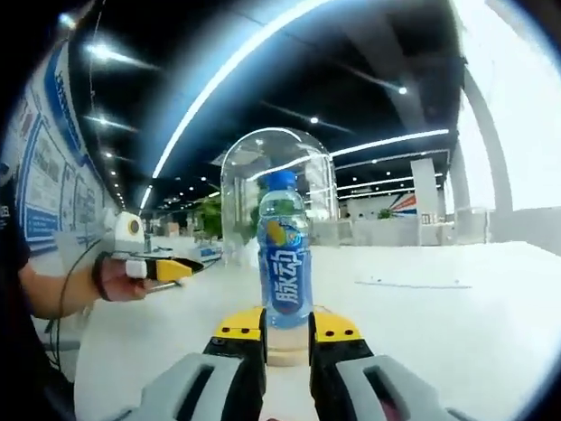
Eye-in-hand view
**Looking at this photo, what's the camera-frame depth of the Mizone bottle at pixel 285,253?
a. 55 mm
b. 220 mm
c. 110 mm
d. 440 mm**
b

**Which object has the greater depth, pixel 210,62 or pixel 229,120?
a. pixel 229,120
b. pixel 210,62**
a

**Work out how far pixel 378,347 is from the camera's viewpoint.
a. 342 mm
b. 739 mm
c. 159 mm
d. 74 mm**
c

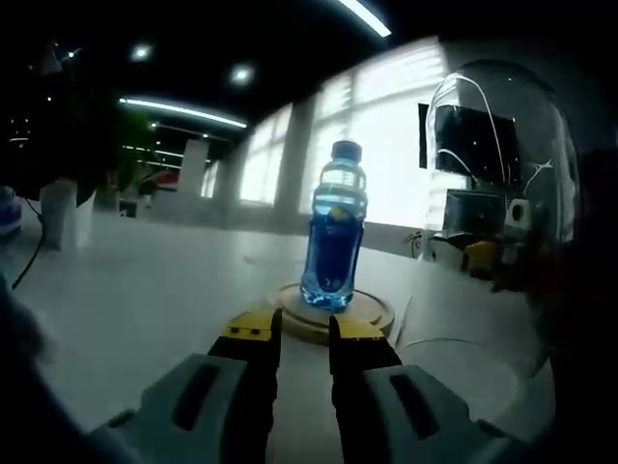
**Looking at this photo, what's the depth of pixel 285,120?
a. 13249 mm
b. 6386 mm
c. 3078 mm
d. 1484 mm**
c

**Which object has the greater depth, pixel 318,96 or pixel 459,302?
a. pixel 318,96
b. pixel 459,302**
a

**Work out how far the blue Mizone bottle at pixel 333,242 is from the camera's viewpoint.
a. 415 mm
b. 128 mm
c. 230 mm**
c

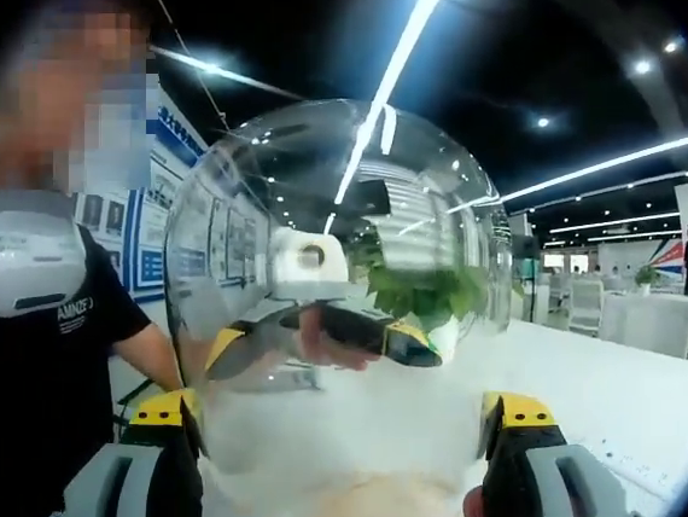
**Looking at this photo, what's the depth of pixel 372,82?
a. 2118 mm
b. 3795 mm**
a

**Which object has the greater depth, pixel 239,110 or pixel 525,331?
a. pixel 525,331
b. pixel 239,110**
b

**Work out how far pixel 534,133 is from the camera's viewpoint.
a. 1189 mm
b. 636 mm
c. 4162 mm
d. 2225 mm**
d

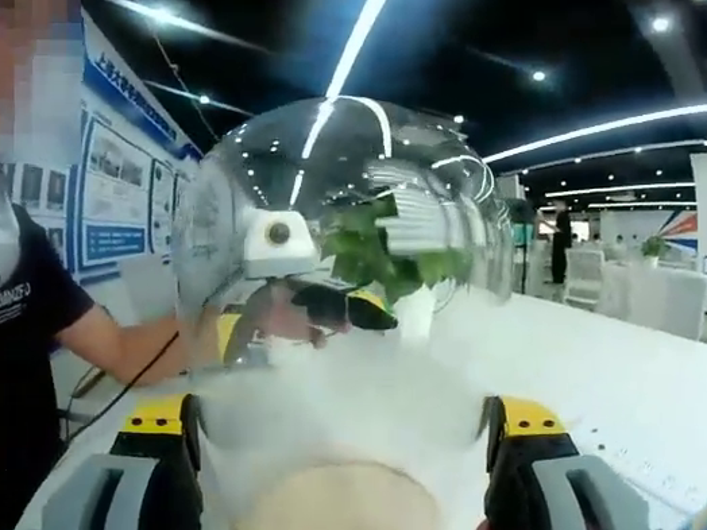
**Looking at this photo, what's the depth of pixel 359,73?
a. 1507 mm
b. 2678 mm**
b

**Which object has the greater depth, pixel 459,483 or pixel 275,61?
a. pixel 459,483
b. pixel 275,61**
b

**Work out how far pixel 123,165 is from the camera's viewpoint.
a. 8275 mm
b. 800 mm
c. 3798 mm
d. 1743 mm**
d

